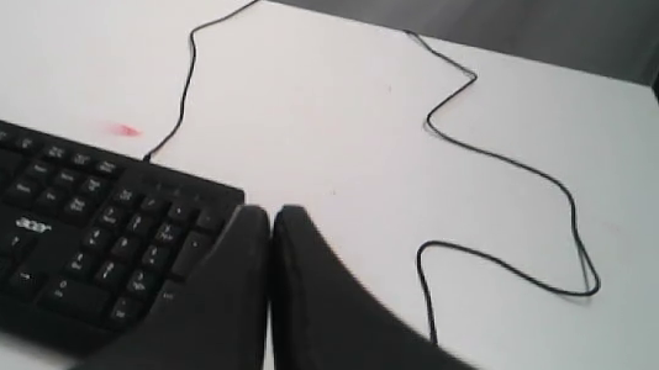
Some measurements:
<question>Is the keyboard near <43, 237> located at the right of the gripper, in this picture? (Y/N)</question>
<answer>N.</answer>
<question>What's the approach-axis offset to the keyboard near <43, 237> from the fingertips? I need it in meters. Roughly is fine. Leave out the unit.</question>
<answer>0.22</answer>
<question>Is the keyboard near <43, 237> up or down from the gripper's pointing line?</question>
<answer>down</answer>
